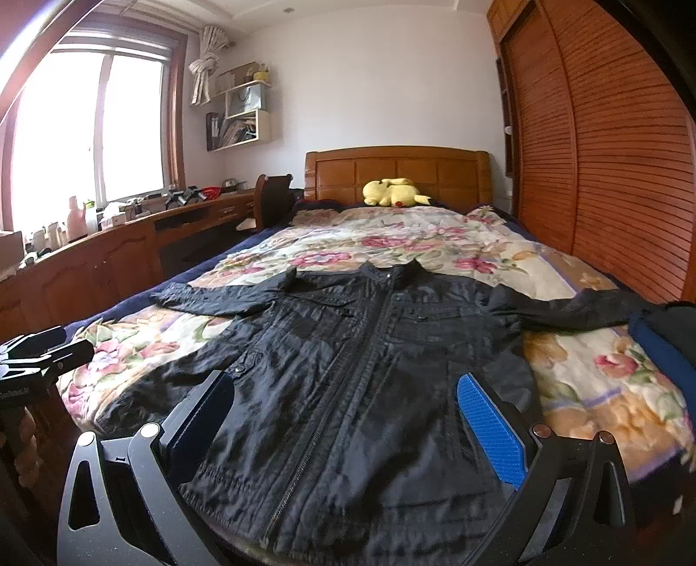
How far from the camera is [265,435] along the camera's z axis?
215 millimetres

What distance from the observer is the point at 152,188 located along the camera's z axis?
1.36 meters

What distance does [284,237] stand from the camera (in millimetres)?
1138

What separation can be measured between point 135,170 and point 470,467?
1989 millimetres

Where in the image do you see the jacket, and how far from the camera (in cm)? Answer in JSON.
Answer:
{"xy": [370, 370], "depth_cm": 30.2}

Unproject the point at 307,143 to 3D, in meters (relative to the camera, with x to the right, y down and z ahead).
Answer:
(-0.275, -1.109, 1.737)

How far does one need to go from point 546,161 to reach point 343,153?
4.165ft

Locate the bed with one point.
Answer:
(131,304)

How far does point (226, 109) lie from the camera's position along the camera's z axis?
5.082 feet

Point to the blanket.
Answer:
[587,375]

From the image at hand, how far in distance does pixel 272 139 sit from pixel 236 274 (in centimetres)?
156.5

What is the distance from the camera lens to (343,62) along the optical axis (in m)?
1.41

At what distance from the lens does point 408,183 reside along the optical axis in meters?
1.52

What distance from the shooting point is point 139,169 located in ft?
4.04

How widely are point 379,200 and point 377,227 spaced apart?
0.37 m

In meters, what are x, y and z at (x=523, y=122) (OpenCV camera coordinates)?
(0.916, -0.896, 0.964)

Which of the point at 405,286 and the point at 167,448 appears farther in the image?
the point at 405,286

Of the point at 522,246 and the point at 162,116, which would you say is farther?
the point at 162,116

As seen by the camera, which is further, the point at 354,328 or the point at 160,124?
the point at 160,124

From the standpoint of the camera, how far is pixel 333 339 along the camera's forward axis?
37.1 centimetres
